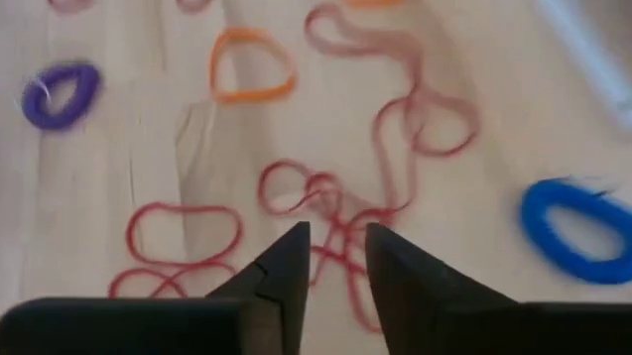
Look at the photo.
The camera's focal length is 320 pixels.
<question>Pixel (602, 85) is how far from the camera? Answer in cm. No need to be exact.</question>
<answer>The camera is 19 cm from pixel (602, 85).</answer>
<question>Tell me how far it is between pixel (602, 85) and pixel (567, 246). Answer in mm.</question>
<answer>roughly 103 mm</answer>
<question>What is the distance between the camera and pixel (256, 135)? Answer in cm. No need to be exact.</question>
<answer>Depth: 20 cm.</answer>
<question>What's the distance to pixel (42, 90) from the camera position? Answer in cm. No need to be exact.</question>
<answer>Looks like 22 cm.</answer>
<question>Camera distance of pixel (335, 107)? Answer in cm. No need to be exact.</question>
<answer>20 cm from the camera.</answer>
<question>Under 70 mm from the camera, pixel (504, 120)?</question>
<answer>nope</answer>
